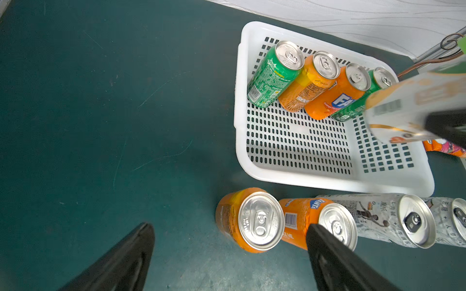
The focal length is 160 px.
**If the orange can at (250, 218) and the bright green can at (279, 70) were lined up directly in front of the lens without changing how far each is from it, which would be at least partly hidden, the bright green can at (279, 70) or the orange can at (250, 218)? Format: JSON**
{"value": "the bright green can"}

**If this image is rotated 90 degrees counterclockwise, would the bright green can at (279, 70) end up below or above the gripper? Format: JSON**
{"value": "above"}

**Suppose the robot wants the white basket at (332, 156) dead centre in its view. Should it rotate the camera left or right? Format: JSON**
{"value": "right"}

